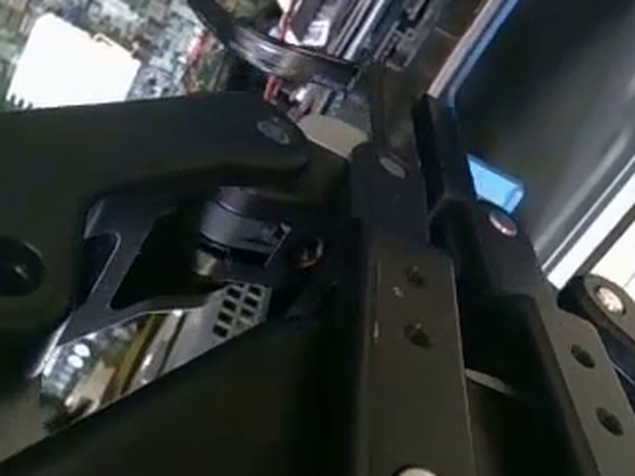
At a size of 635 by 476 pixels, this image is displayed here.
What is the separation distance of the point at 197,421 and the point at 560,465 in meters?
0.037

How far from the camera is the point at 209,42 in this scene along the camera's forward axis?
1.056 ft

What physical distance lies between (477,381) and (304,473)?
29mm

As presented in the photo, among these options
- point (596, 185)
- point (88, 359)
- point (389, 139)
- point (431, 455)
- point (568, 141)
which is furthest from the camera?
point (88, 359)

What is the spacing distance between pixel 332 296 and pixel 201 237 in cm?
2.4

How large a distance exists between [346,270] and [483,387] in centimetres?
2.2

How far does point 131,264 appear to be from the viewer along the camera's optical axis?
0.111 m

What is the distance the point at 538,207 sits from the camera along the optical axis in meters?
0.213

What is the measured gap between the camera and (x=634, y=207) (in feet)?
0.584

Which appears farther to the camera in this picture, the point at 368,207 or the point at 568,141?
the point at 568,141

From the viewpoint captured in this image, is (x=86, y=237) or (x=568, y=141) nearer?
(x=86, y=237)

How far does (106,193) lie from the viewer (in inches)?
3.61

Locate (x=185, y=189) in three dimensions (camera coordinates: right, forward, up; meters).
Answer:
(-0.017, 0.103, 0.006)

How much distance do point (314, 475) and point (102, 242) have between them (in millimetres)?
39

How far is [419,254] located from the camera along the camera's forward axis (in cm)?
10.5

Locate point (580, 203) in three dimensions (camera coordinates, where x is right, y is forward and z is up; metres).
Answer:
(0.066, 0.193, 0.009)

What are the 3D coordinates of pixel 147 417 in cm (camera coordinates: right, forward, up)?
(-1.6, 7.7, -1.7)

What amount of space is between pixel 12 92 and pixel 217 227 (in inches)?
10.32

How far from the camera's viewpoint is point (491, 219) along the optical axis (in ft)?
0.418

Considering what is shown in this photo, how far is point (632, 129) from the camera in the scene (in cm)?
18.7

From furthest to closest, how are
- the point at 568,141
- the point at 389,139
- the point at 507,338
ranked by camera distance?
the point at 568,141
the point at 389,139
the point at 507,338

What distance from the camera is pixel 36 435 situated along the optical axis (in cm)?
7.7

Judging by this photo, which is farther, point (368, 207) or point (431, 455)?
point (368, 207)
